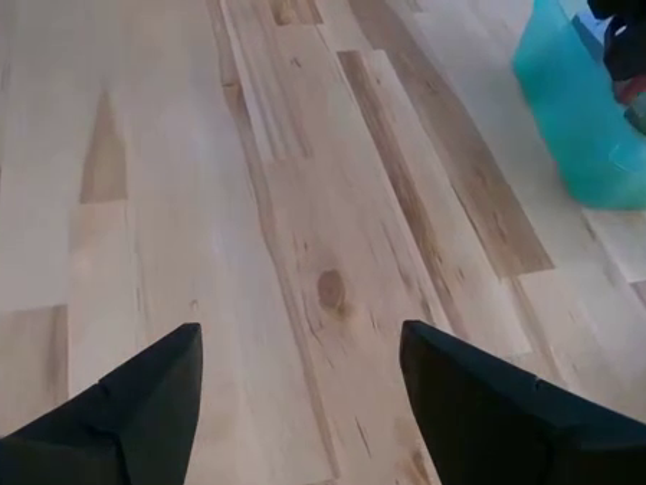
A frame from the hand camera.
In this image, the translucent green tray located at x=620, y=173 sits on the gripper's right.
The translucent green tray located at x=620, y=173 is at a depth of 30.5 cm.
